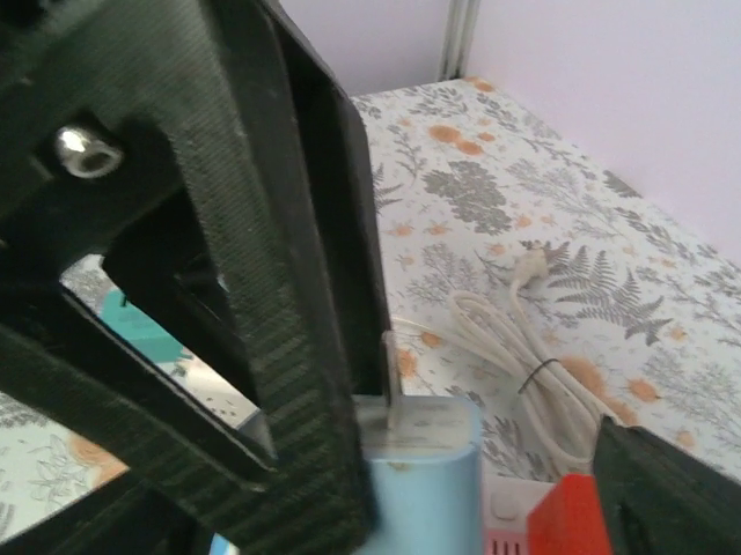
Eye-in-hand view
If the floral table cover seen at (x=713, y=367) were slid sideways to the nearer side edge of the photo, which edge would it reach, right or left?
right
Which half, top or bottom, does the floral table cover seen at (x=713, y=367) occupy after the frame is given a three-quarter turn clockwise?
top
